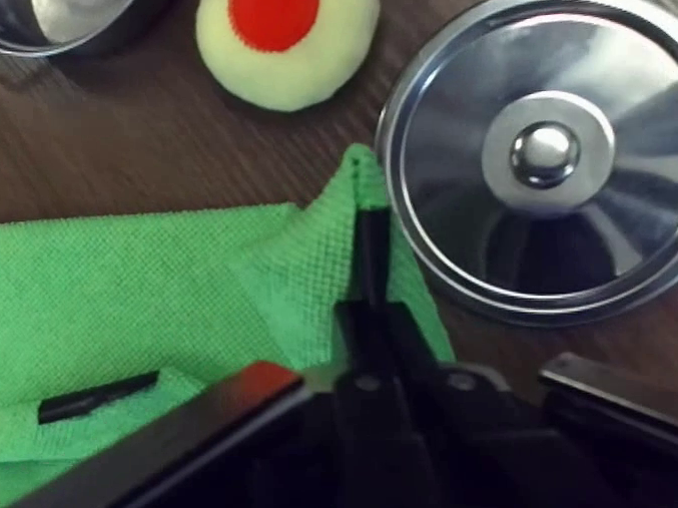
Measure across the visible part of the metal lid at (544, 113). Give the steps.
Real span ~ 9.7 cm
Edge pixels: (488, 0), (639, 303)
Span in the image = sqrt((639 - 488)**2 + (303 - 0)**2) = 339 px
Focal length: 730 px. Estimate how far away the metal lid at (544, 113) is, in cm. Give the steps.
Depth = focal length * real span / span in the image = 730 * 9.7 / 339 = 20.9 cm
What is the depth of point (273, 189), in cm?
24.8
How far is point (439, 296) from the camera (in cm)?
22.7
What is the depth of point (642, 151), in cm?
20.3
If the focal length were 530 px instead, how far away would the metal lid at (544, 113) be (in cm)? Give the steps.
Depth = focal length * real span / span in the image = 530 * 9.7 / 339 = 15.2 cm
